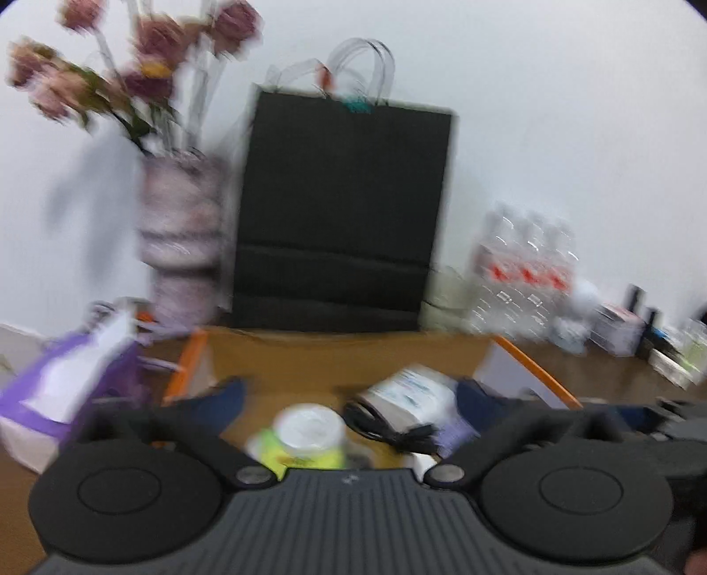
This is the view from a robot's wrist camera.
Which is more close to camera, point (x=594, y=94) or point (x=233, y=333)?
[A] point (x=594, y=94) [B] point (x=233, y=333)
B
For the log: distance between point (x=548, y=71) and point (x=185, y=368)?
[A] 688 mm [B] 1113 mm
A
I need the actual distance from point (x=433, y=541) to point (x=456, y=93), not the on-screen one.
[A] 550 mm [B] 1146 mm
A
Please estimate how far point (x=255, y=65) lies from point (x=233, y=333).
[A] 244 mm [B] 148 mm [C] 400 mm [D] 658 mm
C
Where along the depth axis is point (x=548, y=71), counting from the camera?
[A] 214 mm [B] 411 mm
B
Estimate depth: point (x=185, y=368).
[A] 110 mm [B] 222 mm
B
